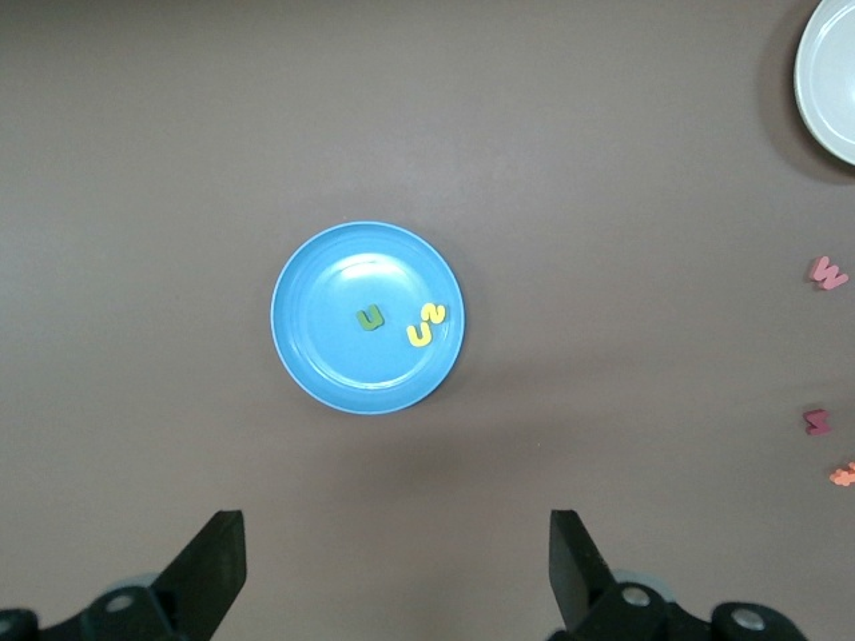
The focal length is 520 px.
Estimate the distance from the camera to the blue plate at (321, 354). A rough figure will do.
55 centimetres
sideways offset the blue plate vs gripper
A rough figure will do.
left 11 centimetres
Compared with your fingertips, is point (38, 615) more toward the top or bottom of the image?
bottom
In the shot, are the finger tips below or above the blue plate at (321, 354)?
below
